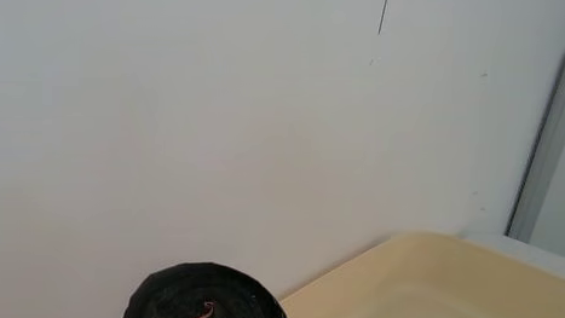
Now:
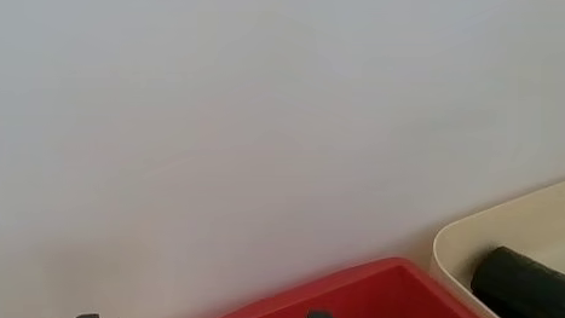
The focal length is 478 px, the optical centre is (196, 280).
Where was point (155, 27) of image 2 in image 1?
out of view
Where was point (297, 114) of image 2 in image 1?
[52, 282]
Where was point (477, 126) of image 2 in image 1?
[233, 255]
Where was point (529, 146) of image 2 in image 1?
[286, 260]
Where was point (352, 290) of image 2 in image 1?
out of view
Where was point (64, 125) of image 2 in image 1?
out of view
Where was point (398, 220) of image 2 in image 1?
out of view
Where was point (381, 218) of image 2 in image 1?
out of view
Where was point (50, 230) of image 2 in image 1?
out of view
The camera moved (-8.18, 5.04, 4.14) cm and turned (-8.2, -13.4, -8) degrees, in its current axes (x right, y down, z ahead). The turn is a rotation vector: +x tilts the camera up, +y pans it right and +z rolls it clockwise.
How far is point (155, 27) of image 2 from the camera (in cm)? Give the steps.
In image 1: out of view, so can't triangulate
Depth: about 23.9 cm
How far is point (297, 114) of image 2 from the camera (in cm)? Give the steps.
In image 1: (52, 282)
Lens distortion: small
Corrected for the turn = (52, 282) rotated by (8.2, 13.4, 8) degrees = (173, 202)
Parallax in x = 173 - 297 = -124 px
Pixels from centre = 173 - 196 = -23 px
Depth = (focal length * move right - pixels from centre * move ahead) / parallax = (478 * (-8.18) - (-23) * 4.14) / (-124) = (-3910.04 - (-95.22)) / (-124) = -3814.82 / (-124) = 30.8 cm
